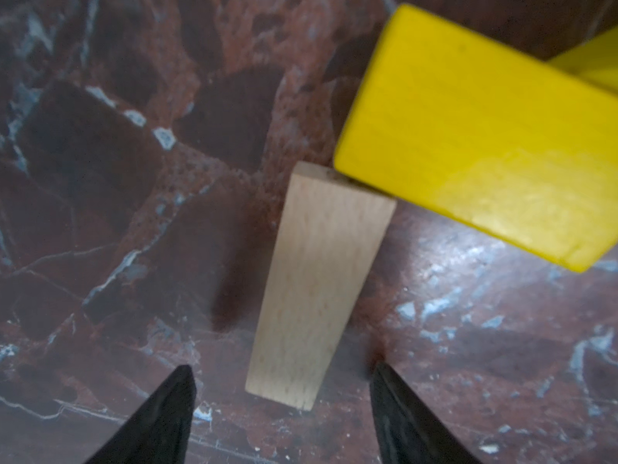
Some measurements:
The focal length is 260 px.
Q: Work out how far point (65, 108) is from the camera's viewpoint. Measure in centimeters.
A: Around 7.0 cm
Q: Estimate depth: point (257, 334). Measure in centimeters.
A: Around 7.9 cm
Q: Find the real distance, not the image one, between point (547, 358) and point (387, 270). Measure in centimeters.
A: Around 5.8 cm
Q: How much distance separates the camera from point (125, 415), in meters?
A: Around 0.132 m
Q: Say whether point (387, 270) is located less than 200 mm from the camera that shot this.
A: Yep
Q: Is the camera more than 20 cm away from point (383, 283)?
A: Nope
